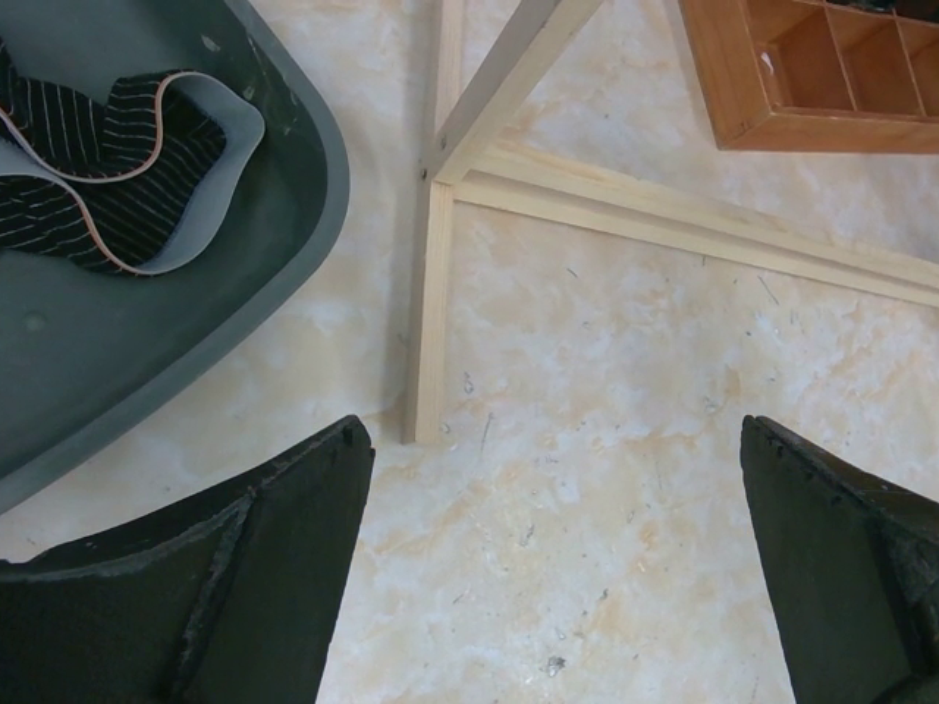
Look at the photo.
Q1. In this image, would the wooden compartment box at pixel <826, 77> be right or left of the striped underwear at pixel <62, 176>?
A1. right

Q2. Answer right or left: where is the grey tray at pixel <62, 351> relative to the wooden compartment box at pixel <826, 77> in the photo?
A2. left

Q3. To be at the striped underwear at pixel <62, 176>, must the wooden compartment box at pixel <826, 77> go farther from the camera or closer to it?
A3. closer

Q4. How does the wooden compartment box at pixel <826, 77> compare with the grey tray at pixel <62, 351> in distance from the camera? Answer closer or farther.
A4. farther

